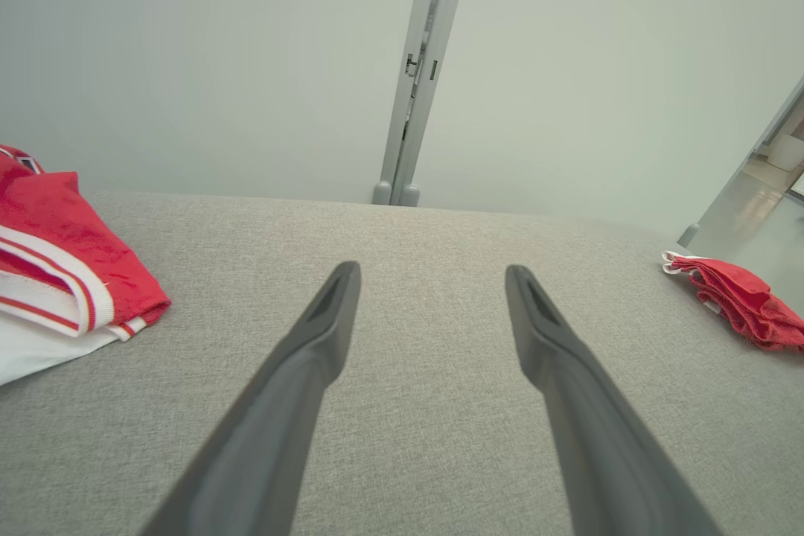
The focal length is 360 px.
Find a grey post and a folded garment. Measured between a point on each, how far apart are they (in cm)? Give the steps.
Grey post: pixel (410, 96), depth ≈ 72.2 cm
Folded garment: pixel (750, 305), depth ≈ 39.7 cm
Difference in the image plane ≈ 54.2 cm
Depth difference = 72.2 - 39.7 = 32.5 cm
Straight-line distance = √(difference in the image plane² + depth difference²) = √(54.2² + 32.5²) = 63.2 cm
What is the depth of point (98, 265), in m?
0.225
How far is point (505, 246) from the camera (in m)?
0.441
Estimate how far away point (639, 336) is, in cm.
36.1
